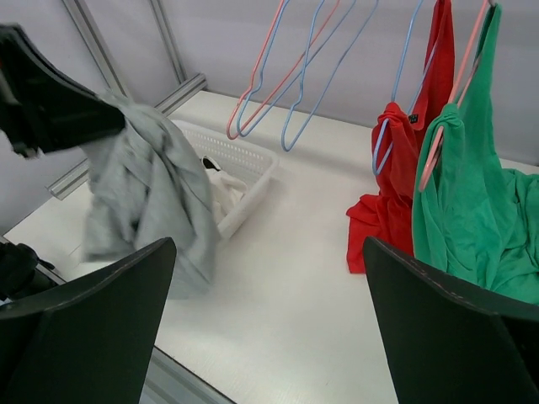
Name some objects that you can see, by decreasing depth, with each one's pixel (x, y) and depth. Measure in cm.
white plastic basket: [252, 164], 73.5 cm
white cloth: [227, 191], 65.2 cm
red cloth: [386, 215], 64.4 cm
green cloth: [476, 220], 54.4 cm

